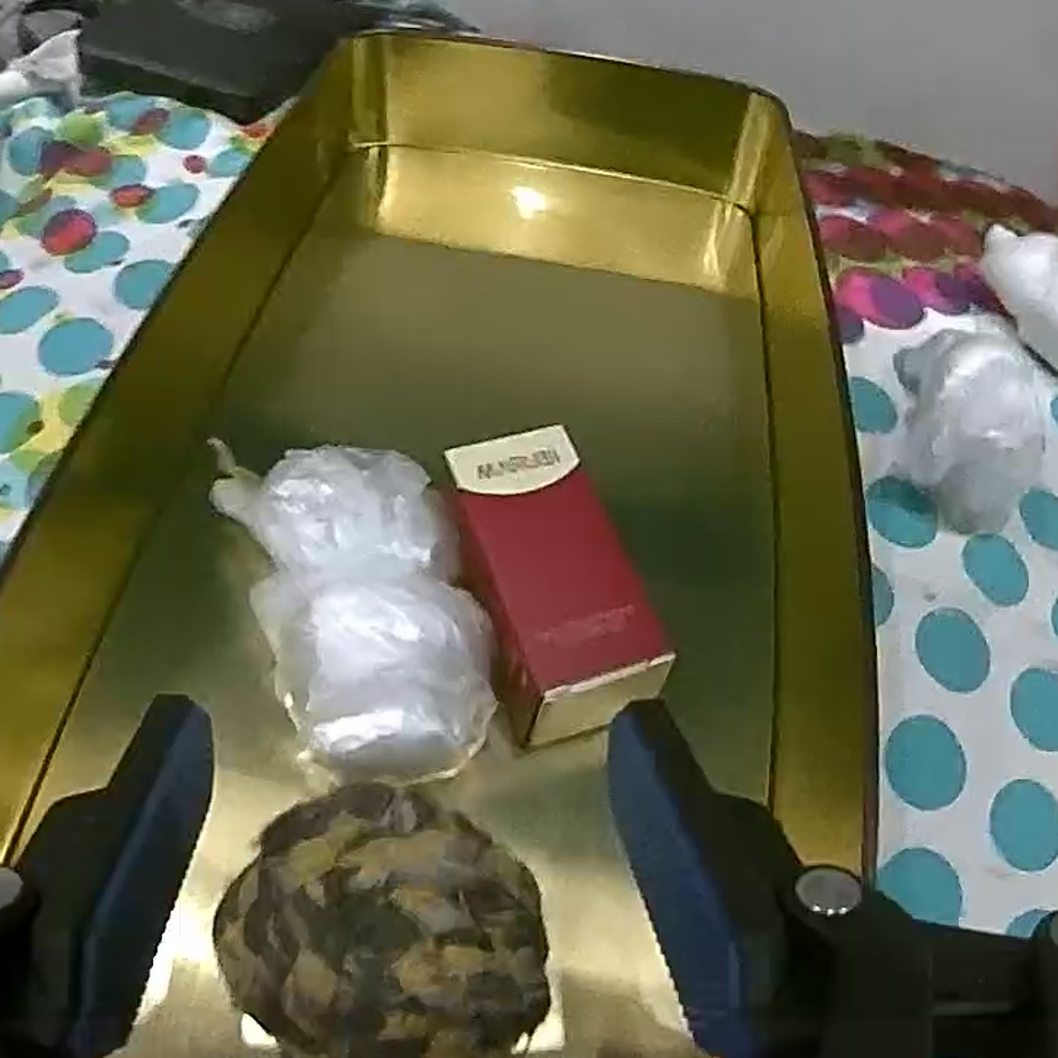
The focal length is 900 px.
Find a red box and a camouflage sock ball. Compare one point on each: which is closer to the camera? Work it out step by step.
Red box: pixel (558, 584), depth: about 17.2 cm
Camouflage sock ball: pixel (383, 941), depth: about 10.9 cm
Compare the depths: 10.9 < 17.2
Closer: camouflage sock ball
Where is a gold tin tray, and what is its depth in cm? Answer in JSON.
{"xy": [796, 372], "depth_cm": 21.9}
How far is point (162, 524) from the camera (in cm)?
21.3
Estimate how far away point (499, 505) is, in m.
0.183
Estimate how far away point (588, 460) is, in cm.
23.3
